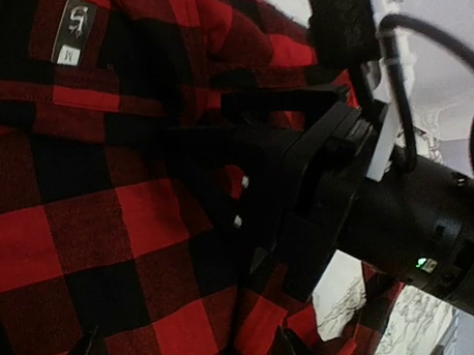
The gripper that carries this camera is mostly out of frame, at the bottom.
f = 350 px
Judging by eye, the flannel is 0.156 m from the camera.
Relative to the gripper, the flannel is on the left.
